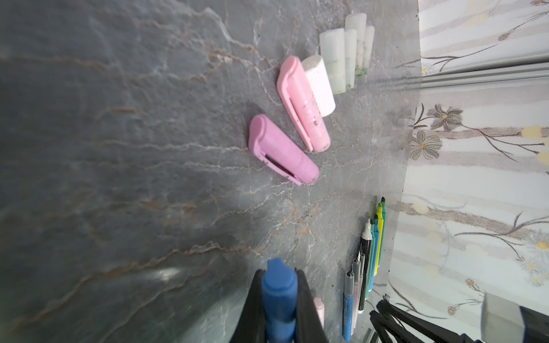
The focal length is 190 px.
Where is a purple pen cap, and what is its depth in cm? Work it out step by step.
Location: (271, 145)
Endpoints: (268, 166), (292, 141)
Span in the image = √((292 − 268)² + (166 − 141)²) = 35 px
Actual span ≈ 1.7 cm
Depth = focal length × actual span / span in the image = 190 × 1.7 / 35 = 9.2 cm
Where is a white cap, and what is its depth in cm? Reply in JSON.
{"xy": [313, 63], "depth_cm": 10.5}
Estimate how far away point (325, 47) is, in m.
0.12
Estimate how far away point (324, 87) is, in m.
0.11
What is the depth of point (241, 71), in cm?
8.3
